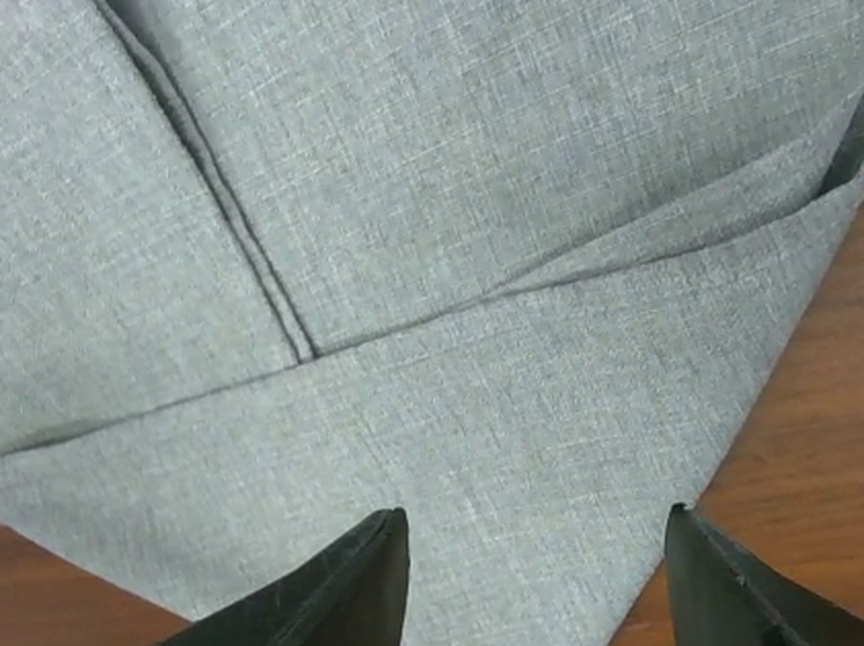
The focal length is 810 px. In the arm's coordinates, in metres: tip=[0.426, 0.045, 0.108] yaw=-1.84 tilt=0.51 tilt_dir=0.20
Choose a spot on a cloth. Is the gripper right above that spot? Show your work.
Cloth: at (450, 218)
Spot straight below the gripper: (611, 367)
Error right in the image ~ -0.045 m
Error up in the image ~ 0.038 m
Image right, in the arm's axes = (cos(yaw), sin(yaw)) = (cos(-1.84), sin(-1.84)) = (-0.266, -0.964)
Image up, in the arm's axes = (-sin(yaw), cos(yaw)) = (0.964, -0.266)
Move = error right * image right + error up * image up = -0.045 * (-0.266, -0.964) + 0.038 * (0.964, -0.266) = (0.049, 0.033) m
Target = tip + move = (0.426, 0.045) + (0.049, 0.033) = (0.475, 0.078) m
Distance to move = sqrt(0.049**2 + 0.033**2) = 0.059 m
Lined up (within 0.02 m)? 0.059 >= 0.02, so no
